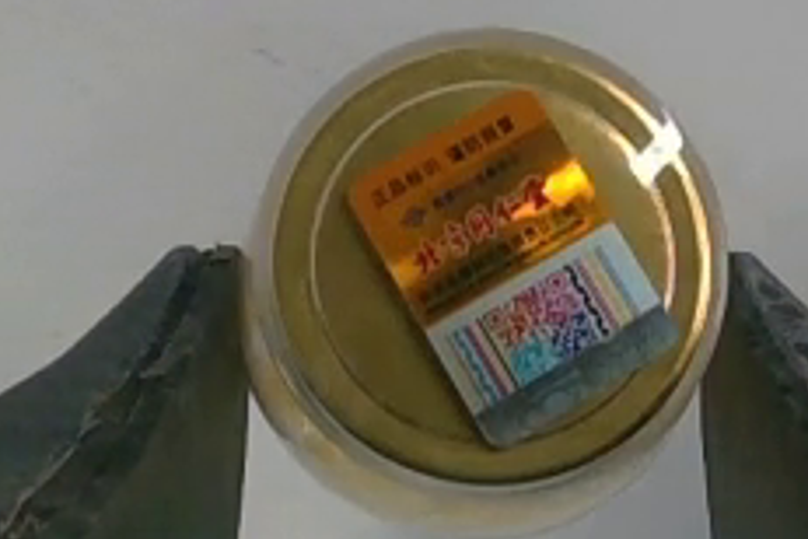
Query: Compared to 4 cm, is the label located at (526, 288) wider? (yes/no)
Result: No.
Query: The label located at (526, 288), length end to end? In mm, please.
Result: Around 25 mm, longest side.
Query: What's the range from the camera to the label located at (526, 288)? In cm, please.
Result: It's 11.2 cm away.
